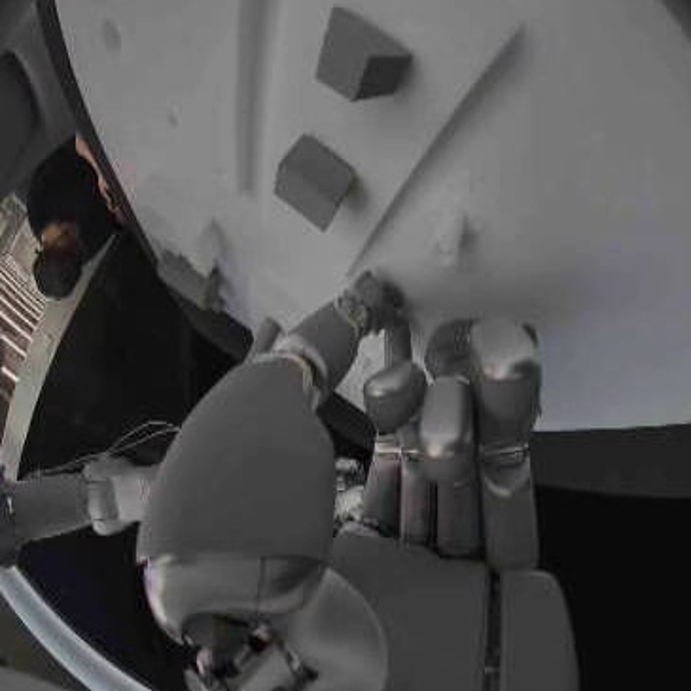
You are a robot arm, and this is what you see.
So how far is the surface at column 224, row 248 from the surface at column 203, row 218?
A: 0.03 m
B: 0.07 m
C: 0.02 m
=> A
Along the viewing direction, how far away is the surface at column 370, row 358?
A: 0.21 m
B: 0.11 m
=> A
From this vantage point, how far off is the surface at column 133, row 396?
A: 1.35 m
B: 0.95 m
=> B
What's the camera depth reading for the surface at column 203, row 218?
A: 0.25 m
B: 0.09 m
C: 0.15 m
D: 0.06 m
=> C
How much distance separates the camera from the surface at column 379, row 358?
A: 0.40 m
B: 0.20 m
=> B
